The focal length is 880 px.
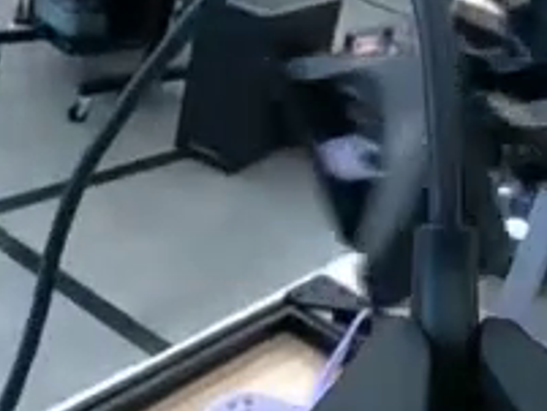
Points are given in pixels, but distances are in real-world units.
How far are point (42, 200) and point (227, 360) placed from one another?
2136mm

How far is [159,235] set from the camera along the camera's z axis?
2668mm

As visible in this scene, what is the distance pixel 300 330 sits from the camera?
2.547 feet

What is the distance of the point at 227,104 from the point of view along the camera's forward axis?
10.641ft

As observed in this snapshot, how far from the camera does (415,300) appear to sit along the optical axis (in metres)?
0.10

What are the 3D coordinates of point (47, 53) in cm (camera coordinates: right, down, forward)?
(-95.0, -64.8, 386.5)

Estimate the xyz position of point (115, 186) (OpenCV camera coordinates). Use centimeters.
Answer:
(-50.2, -6.1, 291.6)

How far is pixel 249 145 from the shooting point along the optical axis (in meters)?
3.23

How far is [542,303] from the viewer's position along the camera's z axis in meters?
2.62

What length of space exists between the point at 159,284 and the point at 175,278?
50 millimetres

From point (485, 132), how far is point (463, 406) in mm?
140

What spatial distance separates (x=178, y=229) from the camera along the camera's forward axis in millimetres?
2722

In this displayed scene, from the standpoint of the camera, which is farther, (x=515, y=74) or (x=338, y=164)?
(x=338, y=164)

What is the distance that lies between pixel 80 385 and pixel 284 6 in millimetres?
1750

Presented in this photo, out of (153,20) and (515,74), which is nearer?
(515,74)

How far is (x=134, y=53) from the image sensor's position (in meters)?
3.82
